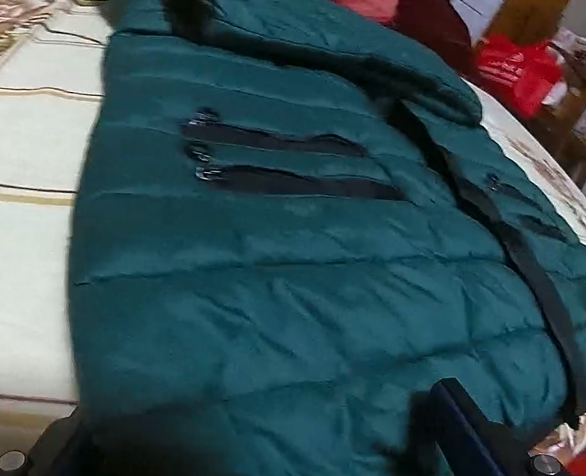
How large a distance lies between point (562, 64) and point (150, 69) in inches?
63.43

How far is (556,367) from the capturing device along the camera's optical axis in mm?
156

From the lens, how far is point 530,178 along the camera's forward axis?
538mm

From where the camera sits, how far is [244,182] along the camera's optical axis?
17.0cm

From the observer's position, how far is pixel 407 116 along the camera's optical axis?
11.57 inches

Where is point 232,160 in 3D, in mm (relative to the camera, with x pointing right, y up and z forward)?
(-28, 36, 180)

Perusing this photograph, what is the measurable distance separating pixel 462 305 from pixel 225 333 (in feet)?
0.334

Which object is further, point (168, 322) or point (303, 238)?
point (303, 238)

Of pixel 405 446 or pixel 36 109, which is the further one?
pixel 36 109

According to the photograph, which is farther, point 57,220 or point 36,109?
point 36,109

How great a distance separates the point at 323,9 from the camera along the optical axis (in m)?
0.317

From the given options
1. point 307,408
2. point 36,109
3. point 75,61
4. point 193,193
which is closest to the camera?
point 307,408

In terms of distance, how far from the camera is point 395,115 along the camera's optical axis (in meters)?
0.299

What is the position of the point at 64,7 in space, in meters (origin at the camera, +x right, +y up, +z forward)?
(-0.236, 0.254, 0.315)

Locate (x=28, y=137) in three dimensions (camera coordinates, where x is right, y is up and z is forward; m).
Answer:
(-0.138, 0.058, 0.170)

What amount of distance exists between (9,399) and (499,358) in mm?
182

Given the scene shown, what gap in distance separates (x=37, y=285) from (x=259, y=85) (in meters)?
0.188

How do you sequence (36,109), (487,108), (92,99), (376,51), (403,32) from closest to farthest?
(36,109) → (92,99) → (376,51) → (487,108) → (403,32)

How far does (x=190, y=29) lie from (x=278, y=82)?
80 mm

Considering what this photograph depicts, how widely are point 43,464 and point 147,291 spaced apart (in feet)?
0.199

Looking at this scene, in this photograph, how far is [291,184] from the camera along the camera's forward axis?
0.591 ft

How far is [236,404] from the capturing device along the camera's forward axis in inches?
3.83

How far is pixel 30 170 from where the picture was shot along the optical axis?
6.16 inches
